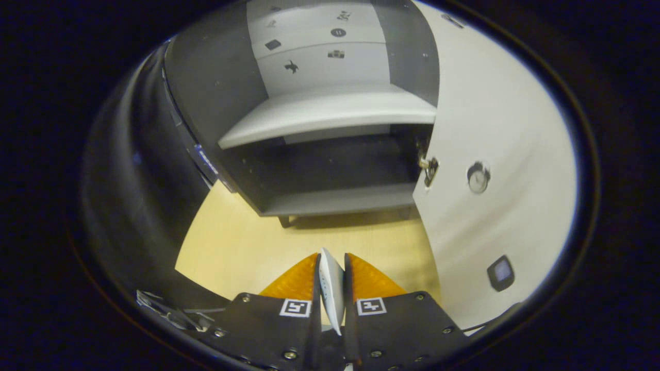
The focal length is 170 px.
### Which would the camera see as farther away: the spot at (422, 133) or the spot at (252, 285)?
The spot at (252, 285).

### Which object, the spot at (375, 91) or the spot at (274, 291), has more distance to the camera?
The spot at (375, 91).

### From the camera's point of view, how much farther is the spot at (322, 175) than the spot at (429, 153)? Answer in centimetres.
20 centimeters.

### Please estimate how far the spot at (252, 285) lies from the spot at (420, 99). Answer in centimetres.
63 centimeters.

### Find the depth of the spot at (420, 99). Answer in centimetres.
23 centimeters.

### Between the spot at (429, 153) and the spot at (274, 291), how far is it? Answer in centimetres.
26 centimeters.

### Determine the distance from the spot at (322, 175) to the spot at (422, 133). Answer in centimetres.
26 centimeters.

